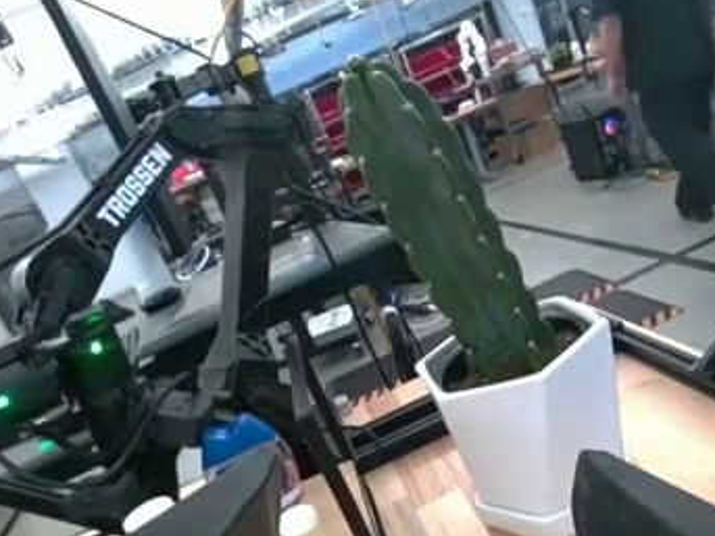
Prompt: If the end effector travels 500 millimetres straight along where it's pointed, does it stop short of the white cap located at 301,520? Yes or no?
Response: no

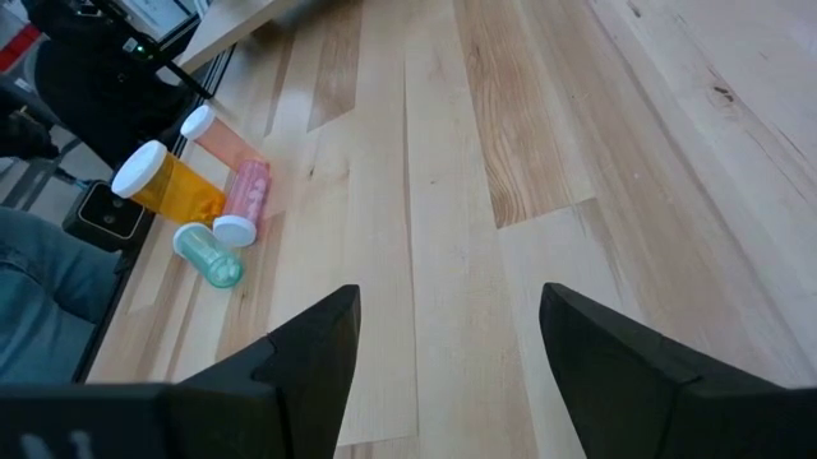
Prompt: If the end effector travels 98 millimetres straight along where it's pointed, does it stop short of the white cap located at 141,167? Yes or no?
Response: yes

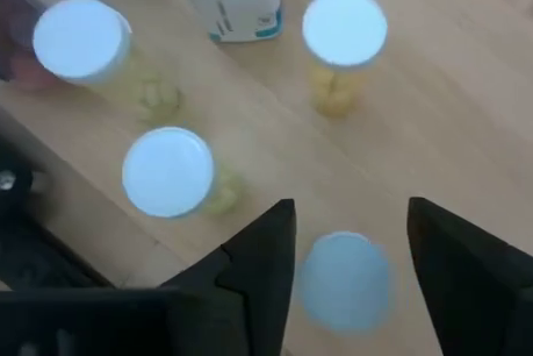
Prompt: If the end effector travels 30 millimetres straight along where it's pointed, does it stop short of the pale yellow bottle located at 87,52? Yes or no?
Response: no

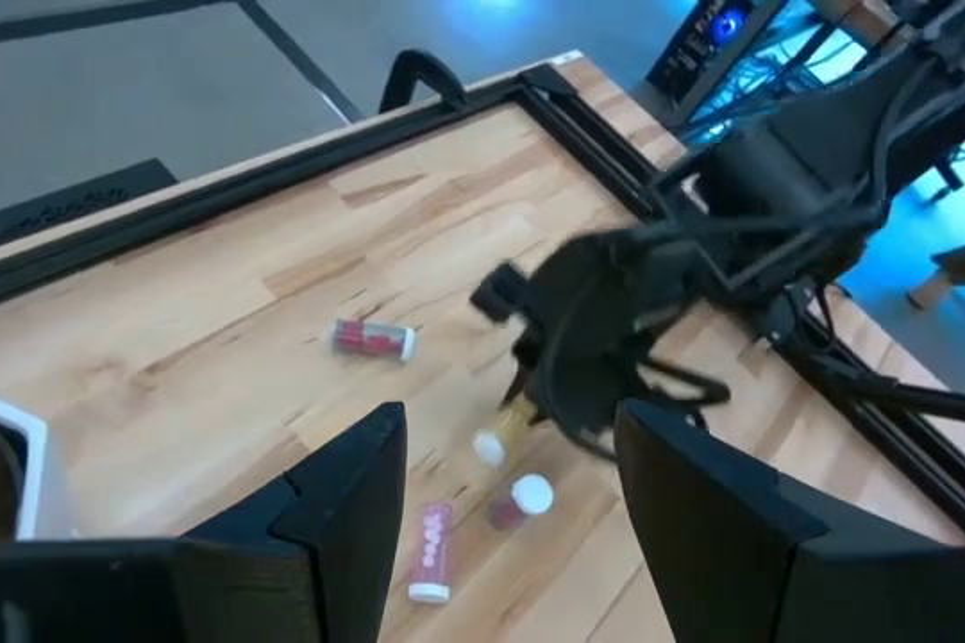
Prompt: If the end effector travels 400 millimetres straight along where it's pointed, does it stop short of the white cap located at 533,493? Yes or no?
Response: no

